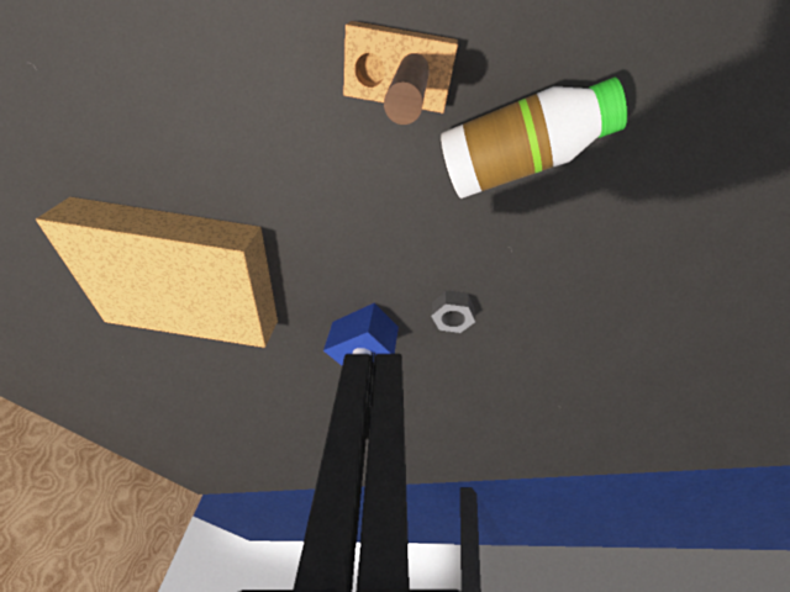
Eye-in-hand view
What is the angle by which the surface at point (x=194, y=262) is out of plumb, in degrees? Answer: 90
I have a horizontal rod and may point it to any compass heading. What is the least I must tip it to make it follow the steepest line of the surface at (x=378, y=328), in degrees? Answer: 90
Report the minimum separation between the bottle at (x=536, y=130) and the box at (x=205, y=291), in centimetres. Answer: 19
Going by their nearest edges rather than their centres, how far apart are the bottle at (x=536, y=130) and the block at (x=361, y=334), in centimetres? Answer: 16
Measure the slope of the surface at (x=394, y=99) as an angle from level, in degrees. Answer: 0
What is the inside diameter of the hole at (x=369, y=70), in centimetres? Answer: 2
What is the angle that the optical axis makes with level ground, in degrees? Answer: 46
